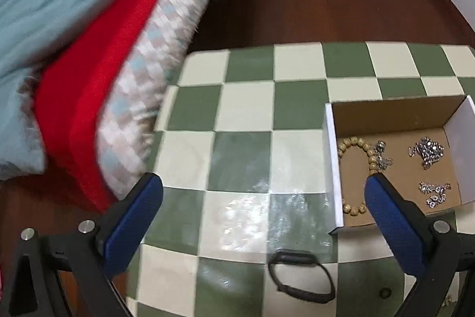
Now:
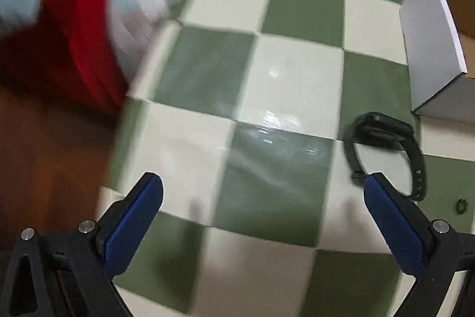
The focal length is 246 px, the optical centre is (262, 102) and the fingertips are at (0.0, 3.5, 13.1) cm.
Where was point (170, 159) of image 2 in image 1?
[162, 280]
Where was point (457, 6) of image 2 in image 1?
[375, 119]
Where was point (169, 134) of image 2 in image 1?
[158, 265]
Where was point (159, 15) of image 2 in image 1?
[137, 168]
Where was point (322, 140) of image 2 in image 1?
[256, 264]
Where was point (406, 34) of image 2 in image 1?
[325, 163]
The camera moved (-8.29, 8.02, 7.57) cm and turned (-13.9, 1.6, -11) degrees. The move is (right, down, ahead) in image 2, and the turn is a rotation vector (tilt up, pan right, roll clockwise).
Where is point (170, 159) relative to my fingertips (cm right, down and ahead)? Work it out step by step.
Same point in image 1: (162, 280)
Lens distortion: too large to triangulate
Estimated depth ≈ 16.9 cm
Right of the camera ≈ -6.8 cm
Down from the camera ≈ 4.2 cm
From the fingertips = (right, down, depth) − fingertips = (-6.8, 4.2, 16.9) − (0.0, 3.5, 13.1) = (-6.8, 0.7, 3.8) cm
If I closed now, would that point be between the fingertips? no
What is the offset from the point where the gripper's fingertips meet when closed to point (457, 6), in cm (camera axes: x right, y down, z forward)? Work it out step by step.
Same point in image 1: (375, 119)
Lens distortion: too large to triangulate
Estimated depth ≈ 18.2 cm
Right of the camera ≈ 20.4 cm
Down from the camera ≈ -10.1 cm
From the fingertips = (right, down, depth) − fingertips = (20.4, -10.1, 18.2) − (0.0, 3.5, 13.1) = (20.4, -13.6, 5.1) cm
If I closed now, would that point be between the fingertips? no
